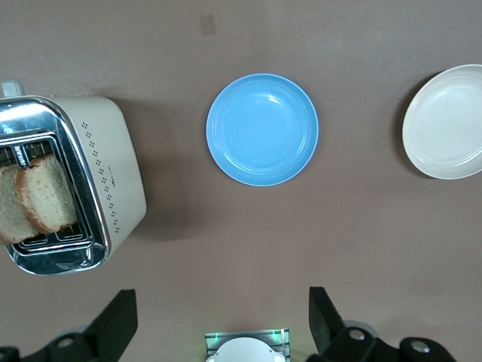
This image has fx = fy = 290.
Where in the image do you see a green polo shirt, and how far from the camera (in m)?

Can't see any green polo shirt.

